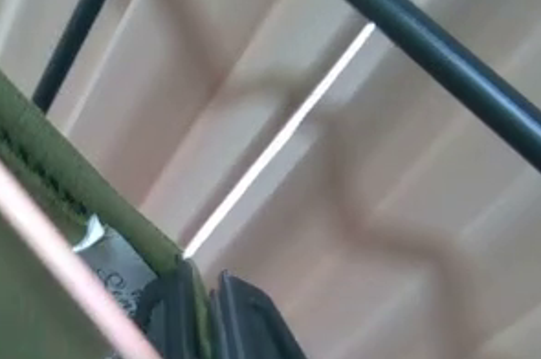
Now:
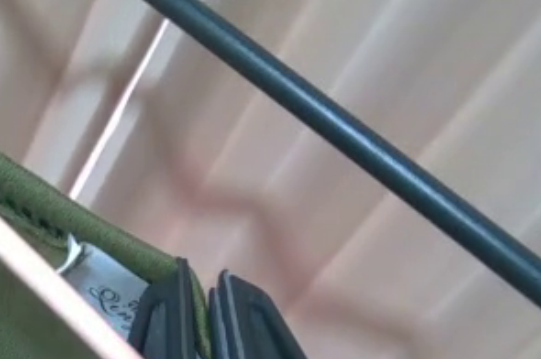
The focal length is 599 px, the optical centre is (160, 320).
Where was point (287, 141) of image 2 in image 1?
[484, 187]
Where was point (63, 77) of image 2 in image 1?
[222, 87]
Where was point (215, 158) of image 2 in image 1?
[390, 195]
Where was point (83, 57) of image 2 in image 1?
[251, 66]
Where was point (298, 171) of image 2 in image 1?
[499, 225]
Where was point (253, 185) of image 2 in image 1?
[433, 232]
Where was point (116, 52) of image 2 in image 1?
[298, 63]
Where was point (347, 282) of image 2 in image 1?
[529, 355]
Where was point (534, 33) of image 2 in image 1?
out of view
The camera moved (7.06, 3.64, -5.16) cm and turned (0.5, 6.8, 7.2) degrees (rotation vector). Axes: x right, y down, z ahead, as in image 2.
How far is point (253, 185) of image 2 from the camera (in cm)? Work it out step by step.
Same point in image 1: (433, 232)
Lens distortion: small
With the camera's turn undone = (433, 232) rotated by (-0.5, -6.8, -7.2) degrees = (339, 213)
Disparity in x = 339 − 253 = 86 px
Pixels from centre = 339 − 160 = 179 px
Depth = (focal length × move right − pixels from centre × move ahead) ÷ disparity = (599 × 7.06 − 179 × (-5.16)) ÷ 86 = (4228.94 − (-923.64)) ÷ 86 = 5152.58 ÷ 86 = 59.9 cm
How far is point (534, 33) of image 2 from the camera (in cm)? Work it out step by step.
Same point in image 1: out of view, so can't triangulate
Depth by eye ≈ 45.3 cm
